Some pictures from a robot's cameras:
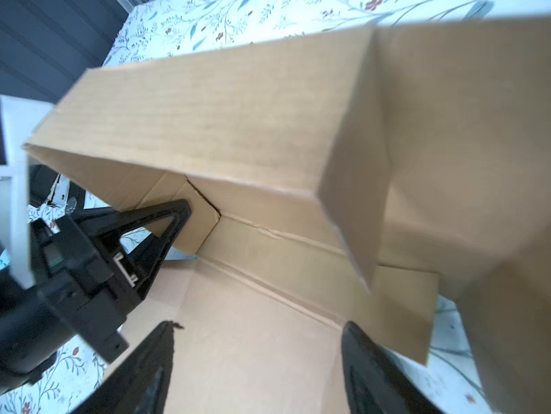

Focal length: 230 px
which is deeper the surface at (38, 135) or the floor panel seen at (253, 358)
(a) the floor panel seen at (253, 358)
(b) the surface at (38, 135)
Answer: (a) the floor panel seen at (253, 358)
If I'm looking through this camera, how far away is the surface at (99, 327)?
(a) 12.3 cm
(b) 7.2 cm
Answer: (a) 12.3 cm
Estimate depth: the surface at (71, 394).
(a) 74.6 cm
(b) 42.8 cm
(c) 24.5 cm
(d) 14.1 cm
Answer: (c) 24.5 cm
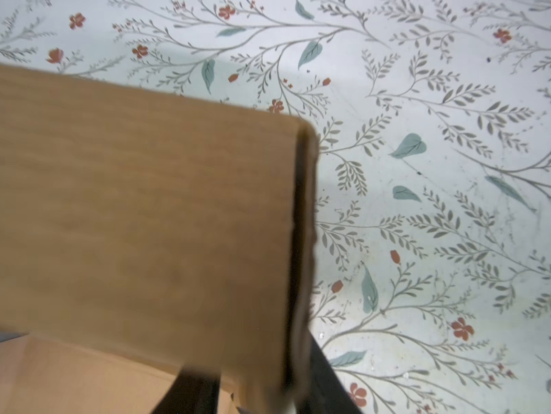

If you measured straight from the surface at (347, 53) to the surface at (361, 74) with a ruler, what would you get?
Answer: 2.3 cm.
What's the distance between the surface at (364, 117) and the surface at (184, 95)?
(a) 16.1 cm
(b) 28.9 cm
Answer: (a) 16.1 cm
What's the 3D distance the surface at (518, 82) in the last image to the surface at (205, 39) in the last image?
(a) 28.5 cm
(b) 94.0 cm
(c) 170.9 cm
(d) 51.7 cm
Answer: (a) 28.5 cm
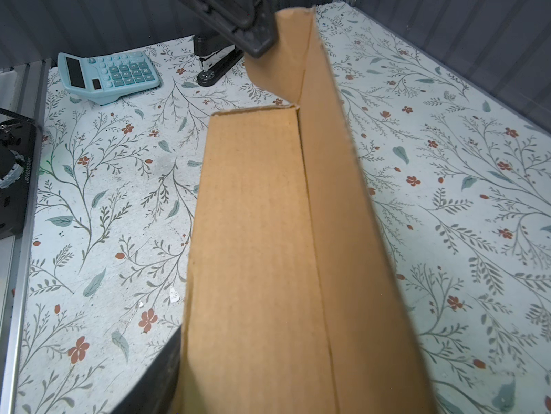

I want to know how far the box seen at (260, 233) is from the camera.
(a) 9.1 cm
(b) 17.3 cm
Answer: (a) 9.1 cm
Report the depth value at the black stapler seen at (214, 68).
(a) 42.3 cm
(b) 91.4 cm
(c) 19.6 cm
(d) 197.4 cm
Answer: (a) 42.3 cm
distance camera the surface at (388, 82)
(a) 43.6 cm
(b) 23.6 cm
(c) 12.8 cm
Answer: (a) 43.6 cm
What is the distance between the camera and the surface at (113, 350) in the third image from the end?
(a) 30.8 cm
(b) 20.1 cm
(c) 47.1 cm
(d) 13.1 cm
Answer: (d) 13.1 cm
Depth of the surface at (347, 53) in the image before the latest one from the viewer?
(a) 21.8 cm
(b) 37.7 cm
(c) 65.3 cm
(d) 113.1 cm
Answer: (a) 21.8 cm
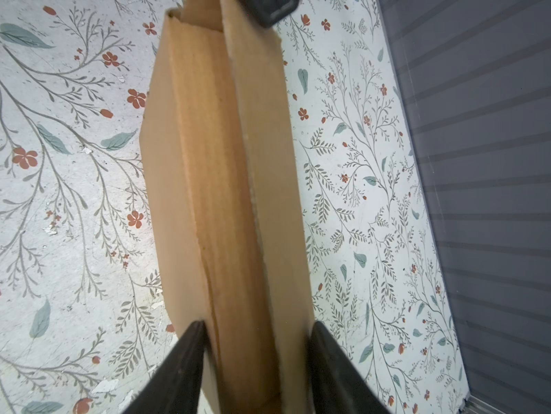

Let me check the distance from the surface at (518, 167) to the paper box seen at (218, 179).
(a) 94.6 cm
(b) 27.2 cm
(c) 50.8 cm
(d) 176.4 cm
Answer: (c) 50.8 cm
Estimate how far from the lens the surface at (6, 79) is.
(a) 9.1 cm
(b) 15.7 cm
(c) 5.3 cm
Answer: (b) 15.7 cm
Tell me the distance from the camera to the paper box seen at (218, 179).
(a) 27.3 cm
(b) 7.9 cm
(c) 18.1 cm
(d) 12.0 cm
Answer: (b) 7.9 cm
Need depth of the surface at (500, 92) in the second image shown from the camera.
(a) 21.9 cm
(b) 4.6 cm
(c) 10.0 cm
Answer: (a) 21.9 cm
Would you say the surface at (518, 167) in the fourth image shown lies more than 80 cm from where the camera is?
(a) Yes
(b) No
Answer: (b) No
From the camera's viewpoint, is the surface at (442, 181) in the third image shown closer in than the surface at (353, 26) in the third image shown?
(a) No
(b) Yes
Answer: (b) Yes
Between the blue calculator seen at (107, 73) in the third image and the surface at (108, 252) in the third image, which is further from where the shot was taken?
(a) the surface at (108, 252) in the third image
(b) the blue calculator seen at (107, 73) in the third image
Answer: (b) the blue calculator seen at (107, 73) in the third image
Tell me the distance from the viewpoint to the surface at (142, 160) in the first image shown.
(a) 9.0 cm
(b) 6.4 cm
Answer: (b) 6.4 cm
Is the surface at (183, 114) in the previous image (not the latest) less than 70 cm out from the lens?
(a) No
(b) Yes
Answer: (b) Yes
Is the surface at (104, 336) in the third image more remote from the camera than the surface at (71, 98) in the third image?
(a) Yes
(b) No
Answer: (b) No
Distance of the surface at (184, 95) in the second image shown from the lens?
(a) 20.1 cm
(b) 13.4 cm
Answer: (a) 20.1 cm
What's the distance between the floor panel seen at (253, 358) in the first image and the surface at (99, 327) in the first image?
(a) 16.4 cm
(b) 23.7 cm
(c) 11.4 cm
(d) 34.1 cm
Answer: (c) 11.4 cm
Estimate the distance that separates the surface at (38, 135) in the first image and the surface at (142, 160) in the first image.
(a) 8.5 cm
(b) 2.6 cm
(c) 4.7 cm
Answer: (a) 8.5 cm
